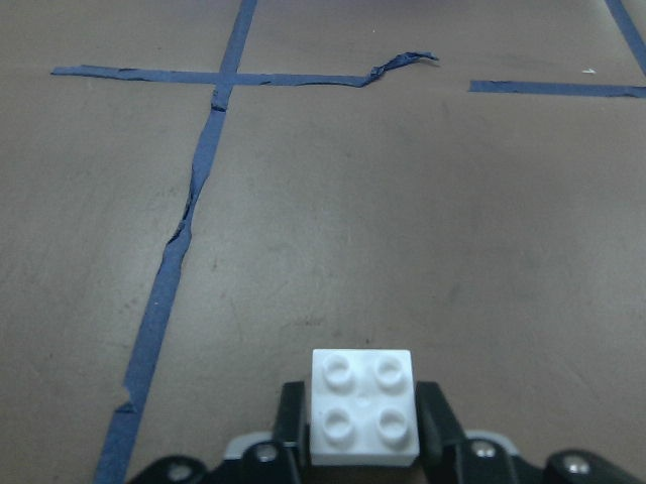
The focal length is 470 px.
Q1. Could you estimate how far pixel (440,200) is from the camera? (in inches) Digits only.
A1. 8.4

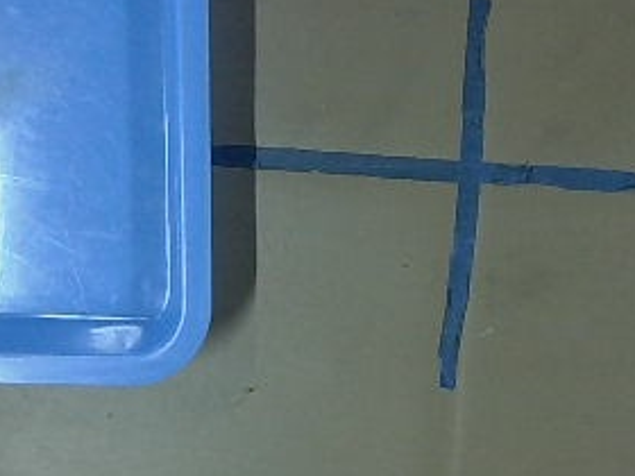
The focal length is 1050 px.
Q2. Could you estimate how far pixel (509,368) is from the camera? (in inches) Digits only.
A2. 19.1

